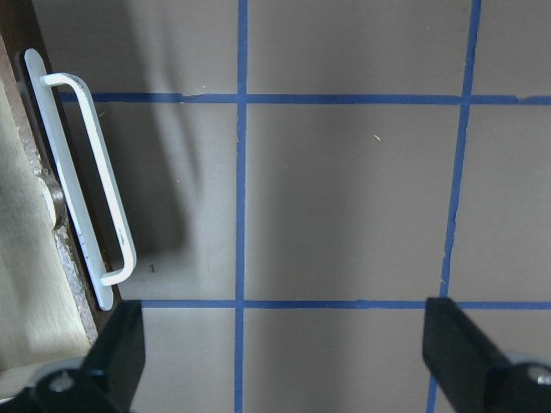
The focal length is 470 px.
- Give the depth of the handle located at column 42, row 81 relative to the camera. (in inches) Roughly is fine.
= 14
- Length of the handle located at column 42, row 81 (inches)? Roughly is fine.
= 7
